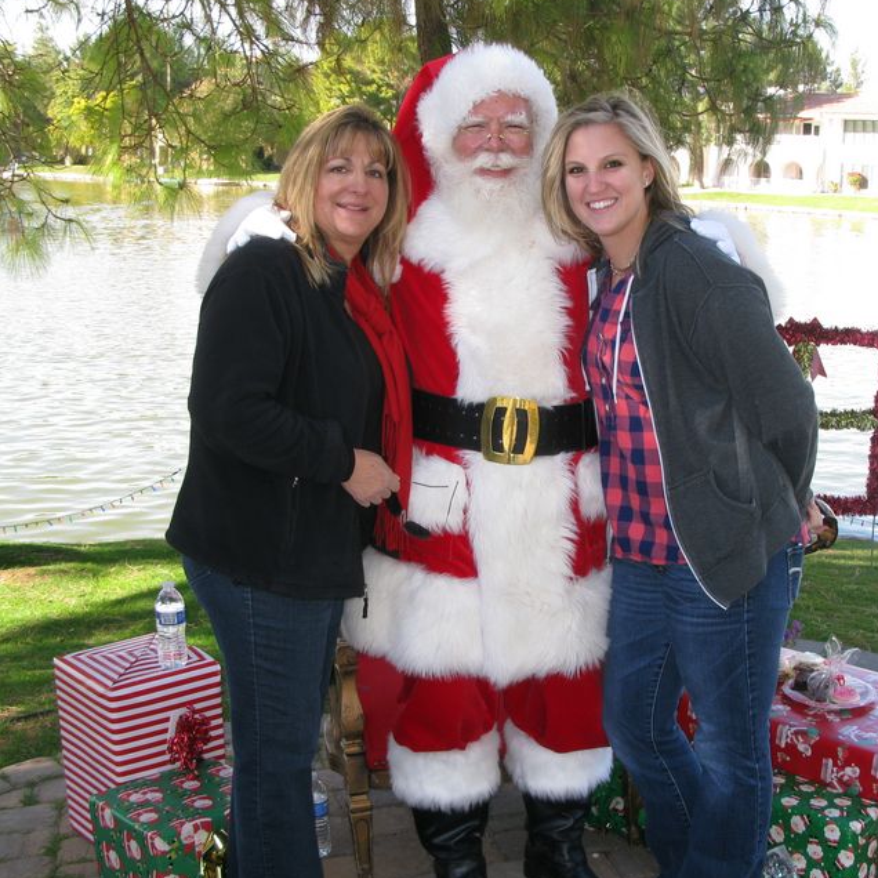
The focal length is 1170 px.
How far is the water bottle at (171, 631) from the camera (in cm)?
306.1
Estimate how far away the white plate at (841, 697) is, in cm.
310.3
